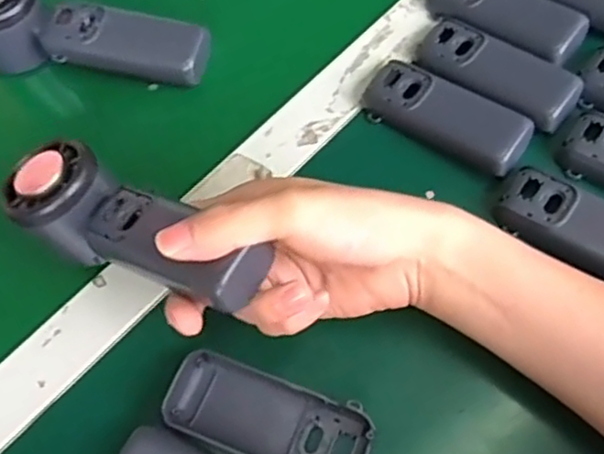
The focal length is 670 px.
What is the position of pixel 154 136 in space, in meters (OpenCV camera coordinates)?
(-0.129, -0.080, 0.607)

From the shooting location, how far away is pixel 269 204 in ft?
0.998

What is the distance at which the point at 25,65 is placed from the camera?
0.480 metres

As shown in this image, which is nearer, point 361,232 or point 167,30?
point 361,232

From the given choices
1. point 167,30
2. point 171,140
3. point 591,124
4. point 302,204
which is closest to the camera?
point 302,204

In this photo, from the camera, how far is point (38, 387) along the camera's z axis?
0.384 meters

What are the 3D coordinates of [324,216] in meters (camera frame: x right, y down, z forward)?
(0.011, -0.005, 0.305)

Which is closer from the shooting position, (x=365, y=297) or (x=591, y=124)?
(x=365, y=297)

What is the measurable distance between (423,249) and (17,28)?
0.314m

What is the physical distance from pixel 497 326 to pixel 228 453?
15.1 centimetres

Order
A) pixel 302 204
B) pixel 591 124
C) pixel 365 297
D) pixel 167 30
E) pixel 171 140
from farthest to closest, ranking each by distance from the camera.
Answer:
pixel 171 140
pixel 167 30
pixel 591 124
pixel 365 297
pixel 302 204

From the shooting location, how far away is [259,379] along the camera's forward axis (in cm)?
36.2

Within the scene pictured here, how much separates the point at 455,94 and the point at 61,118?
302 mm

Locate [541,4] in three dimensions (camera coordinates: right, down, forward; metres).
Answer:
(0.155, -0.144, 0.425)

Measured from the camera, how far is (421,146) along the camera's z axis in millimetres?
416

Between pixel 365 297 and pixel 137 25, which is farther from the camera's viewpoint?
pixel 137 25

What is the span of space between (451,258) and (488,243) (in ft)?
0.065

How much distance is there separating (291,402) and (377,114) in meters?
0.185

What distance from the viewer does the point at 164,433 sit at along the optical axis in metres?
0.344

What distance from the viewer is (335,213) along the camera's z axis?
0.306m

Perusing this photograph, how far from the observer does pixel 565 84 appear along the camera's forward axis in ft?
1.308

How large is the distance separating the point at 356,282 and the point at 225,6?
0.388 meters

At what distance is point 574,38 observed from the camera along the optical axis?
412 mm
